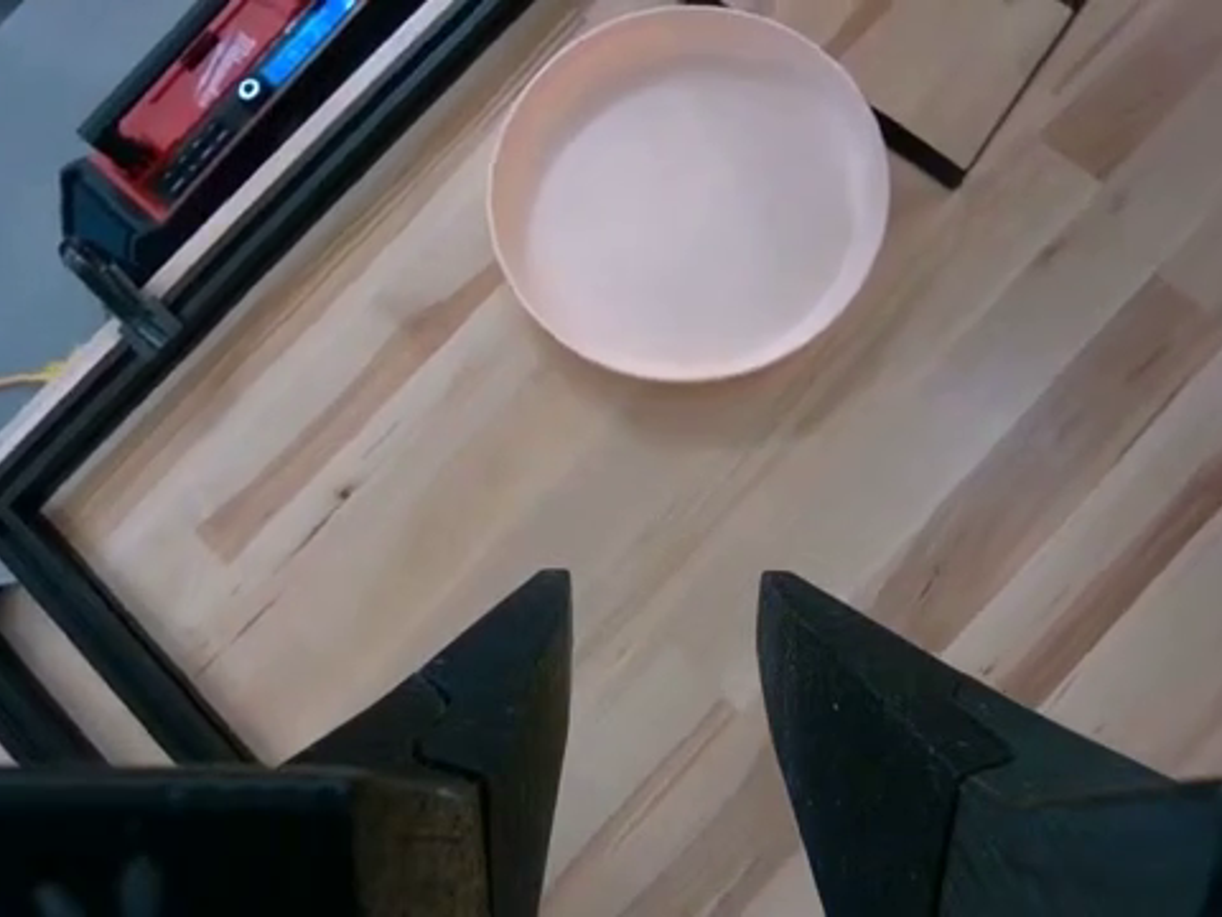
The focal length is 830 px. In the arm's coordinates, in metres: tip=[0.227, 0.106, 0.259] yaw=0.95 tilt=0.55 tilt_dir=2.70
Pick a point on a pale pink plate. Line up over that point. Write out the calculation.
Pale pink plate: at (688, 179)
Where the gripper would land: (689, 621)
Offset right in the picture ≈ 0.004 m
Offset up in the picture ≈ 0.213 m
Picture right, in the arm's axes = (cos(yaw), sin(yaw)) = (cos(0.95), sin(0.95)) = (0.582, 0.813)
Picture up, in the arm's axes = (-sin(yaw), cos(yaw)) = (-0.813, 0.582)
Move = offset right * picture right + offset up * picture up = 0.004 * (0.582, 0.813) + 0.213 * (-0.813, 0.582) = (-0.171, 0.127) m
Goal = tip + move = (0.227, 0.106) + (-0.171, 0.127) = (0.056, 0.233) m
Distance to move = sqrt((-0.171)^2 + 0.127^2) = 0.213 m
Lined up before the move (within 0.02 m)? 0.213 >= 0.02, so no
